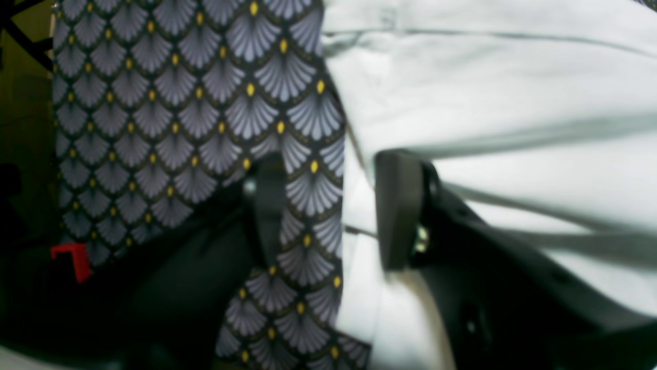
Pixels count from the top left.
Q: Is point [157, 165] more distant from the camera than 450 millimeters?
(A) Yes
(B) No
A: (B)
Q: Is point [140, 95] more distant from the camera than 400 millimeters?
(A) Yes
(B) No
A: (B)
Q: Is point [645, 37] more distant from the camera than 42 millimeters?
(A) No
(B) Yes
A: (B)
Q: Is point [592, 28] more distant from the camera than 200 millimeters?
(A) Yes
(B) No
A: (B)
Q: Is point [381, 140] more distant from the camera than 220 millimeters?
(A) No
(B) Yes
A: (A)
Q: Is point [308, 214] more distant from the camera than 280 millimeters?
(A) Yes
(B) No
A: (B)
